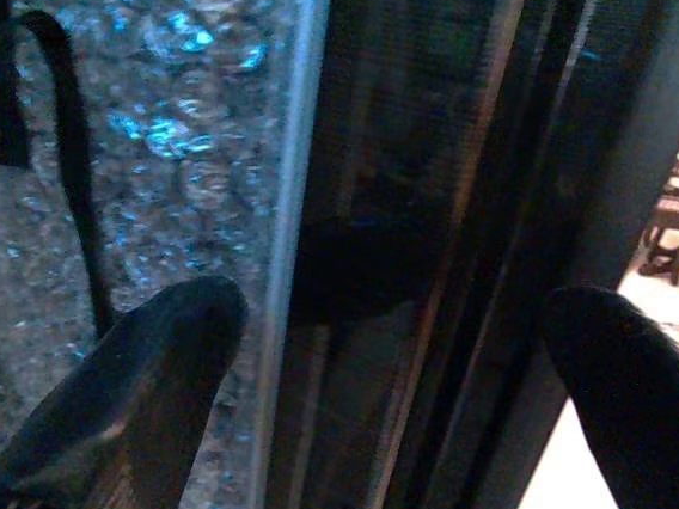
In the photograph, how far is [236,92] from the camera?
3.92 inches

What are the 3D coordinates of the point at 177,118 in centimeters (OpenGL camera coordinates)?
(-3.5, 2.9, -10.6)

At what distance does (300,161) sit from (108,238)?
0.164ft

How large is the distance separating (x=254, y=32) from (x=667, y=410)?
3.69 inches

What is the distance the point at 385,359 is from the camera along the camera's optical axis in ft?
0.42

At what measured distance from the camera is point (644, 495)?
2.67 inches

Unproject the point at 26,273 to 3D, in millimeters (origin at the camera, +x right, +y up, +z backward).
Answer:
(-96, -6, -151)

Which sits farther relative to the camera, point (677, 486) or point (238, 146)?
point (238, 146)

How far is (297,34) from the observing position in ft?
0.30

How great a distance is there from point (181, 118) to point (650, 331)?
98 millimetres

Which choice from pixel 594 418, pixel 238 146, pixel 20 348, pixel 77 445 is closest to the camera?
pixel 77 445

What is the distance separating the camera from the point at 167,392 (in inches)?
2.62

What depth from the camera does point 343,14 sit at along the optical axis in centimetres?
9.5

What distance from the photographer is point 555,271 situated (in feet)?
0.38

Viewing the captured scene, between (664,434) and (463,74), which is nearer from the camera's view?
(664,434)

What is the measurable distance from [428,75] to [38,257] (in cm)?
11.9

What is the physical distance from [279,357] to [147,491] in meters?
0.06

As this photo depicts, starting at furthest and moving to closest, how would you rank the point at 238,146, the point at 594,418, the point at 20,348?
the point at 20,348, the point at 238,146, the point at 594,418

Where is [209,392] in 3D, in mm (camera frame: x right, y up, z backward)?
(-21, -23, -81)

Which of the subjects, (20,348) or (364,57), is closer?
(364,57)

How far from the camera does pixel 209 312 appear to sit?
81 millimetres

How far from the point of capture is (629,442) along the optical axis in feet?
0.23
